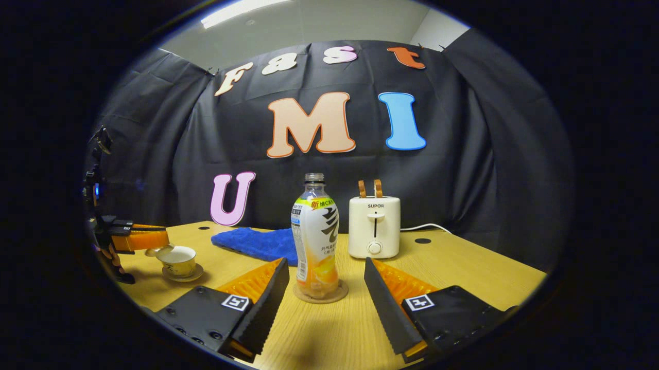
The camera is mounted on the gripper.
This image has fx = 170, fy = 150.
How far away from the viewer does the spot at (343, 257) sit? 391 mm
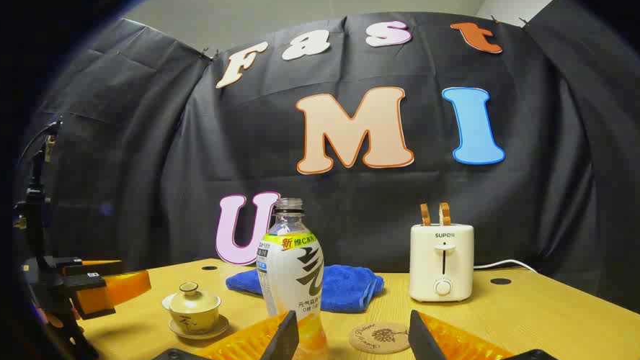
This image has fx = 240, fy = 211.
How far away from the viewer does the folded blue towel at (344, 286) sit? 448 mm
